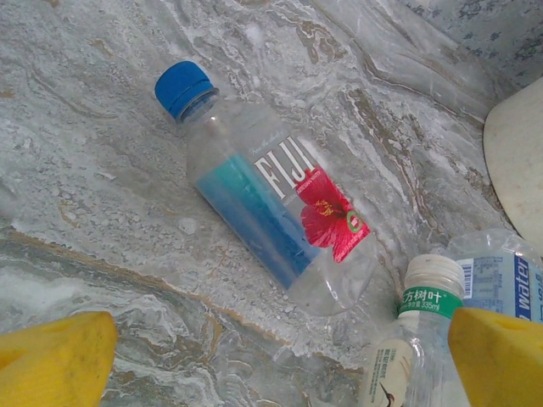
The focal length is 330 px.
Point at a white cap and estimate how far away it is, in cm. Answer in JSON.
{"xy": [427, 264], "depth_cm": 24.0}
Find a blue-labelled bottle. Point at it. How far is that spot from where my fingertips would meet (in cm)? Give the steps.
Where the fingertips would meet: pixel (280, 329), depth ≈ 9.3 cm
Blue-labelled bottle: pixel (257, 174), depth ≈ 17.0 cm
Forward = object depth − fingertip depth = 17.0 − 9.3 = 7.7 cm
Right of the fingertips ≈ -1.1 cm
Down from the fingertips ≈ -5.0 cm
Distance = √(forward² + right² + down²) = √(7.7² + (-1.1)² + (-5.0)²) = 9.2 cm
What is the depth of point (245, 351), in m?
0.19
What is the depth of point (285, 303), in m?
0.21
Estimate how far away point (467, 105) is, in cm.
39.0
